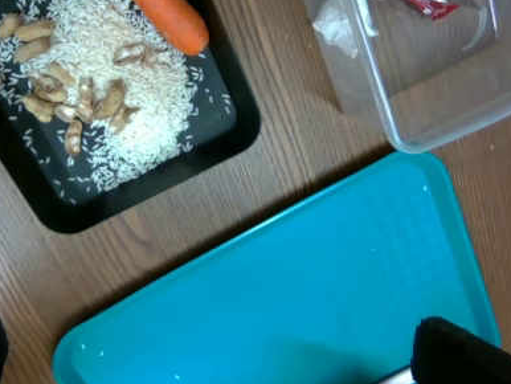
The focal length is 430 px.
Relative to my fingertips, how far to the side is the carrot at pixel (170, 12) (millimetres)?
left by 29 millimetres
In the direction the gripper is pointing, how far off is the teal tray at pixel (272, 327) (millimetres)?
252 millimetres
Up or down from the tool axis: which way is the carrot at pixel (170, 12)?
up
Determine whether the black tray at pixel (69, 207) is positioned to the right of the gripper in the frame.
no
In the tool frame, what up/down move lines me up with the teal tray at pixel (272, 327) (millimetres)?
down by 249 millimetres
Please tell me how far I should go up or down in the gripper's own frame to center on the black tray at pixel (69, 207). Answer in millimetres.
down by 105 millimetres
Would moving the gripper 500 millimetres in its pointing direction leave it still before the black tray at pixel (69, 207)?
no
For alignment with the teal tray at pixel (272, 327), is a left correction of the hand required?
no
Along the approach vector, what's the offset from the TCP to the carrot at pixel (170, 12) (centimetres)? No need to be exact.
26 centimetres
